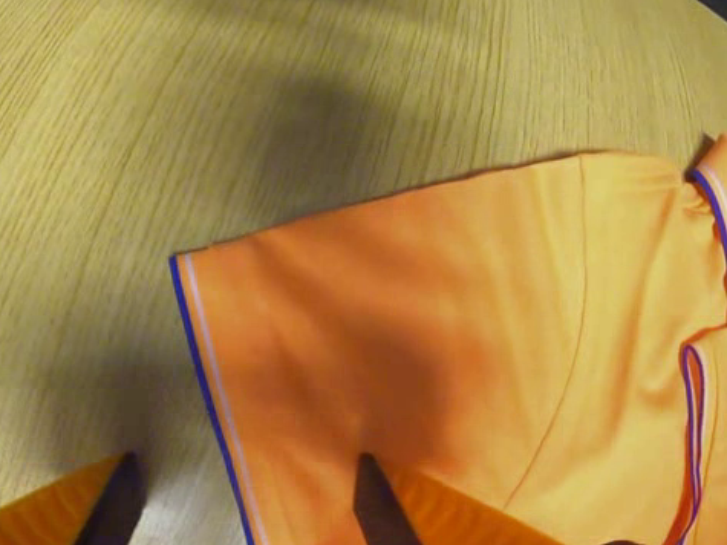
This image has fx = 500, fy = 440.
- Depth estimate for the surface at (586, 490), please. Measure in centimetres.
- The depth is 16.6 centimetres.
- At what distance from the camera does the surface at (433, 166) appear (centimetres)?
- The camera is 17.5 centimetres from the surface at (433, 166).
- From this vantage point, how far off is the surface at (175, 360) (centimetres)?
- Depth: 14.5 centimetres.
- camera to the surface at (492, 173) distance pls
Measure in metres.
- Close to 0.178 metres.
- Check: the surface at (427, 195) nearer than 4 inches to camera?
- nope
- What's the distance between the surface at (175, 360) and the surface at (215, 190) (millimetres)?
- 66 millimetres or so.
